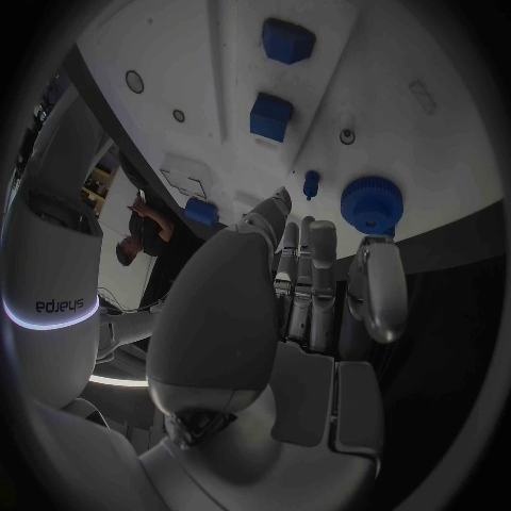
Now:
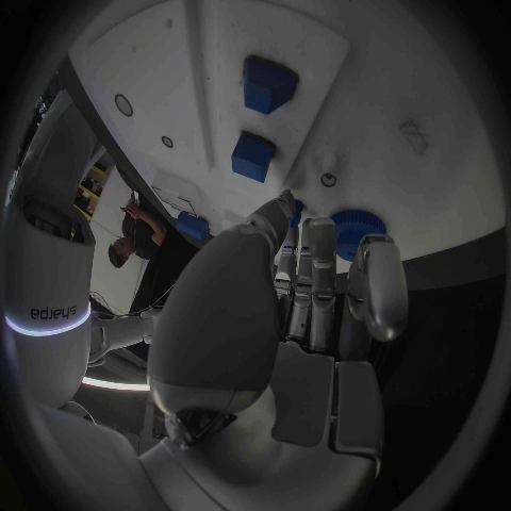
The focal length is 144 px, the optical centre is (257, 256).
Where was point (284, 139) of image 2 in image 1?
[302, 99]
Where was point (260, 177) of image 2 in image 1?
[278, 136]
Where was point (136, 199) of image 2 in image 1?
[143, 197]
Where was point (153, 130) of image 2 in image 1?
[165, 104]
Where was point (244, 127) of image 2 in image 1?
[261, 88]
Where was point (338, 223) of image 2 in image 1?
[355, 191]
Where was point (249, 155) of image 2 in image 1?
[268, 113]
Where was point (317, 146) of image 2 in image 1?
[333, 107]
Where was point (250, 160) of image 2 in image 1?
[270, 116]
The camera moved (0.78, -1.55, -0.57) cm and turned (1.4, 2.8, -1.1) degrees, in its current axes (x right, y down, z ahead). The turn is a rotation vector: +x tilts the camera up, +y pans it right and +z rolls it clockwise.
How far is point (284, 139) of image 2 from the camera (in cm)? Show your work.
Match in image 1: (302, 99)
Lens distortion: too large to triangulate
Estimated depth ≈ 6.5 cm
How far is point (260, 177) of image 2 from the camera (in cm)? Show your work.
Match in image 1: (278, 136)
Lens distortion: too large to triangulate
Estimated depth ≈ 7.5 cm
